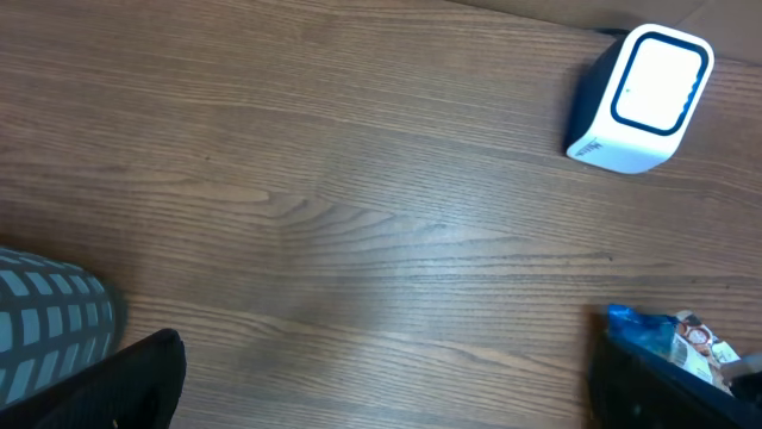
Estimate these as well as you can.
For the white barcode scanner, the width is 0.106 m.
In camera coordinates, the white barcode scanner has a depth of 0.362 m.
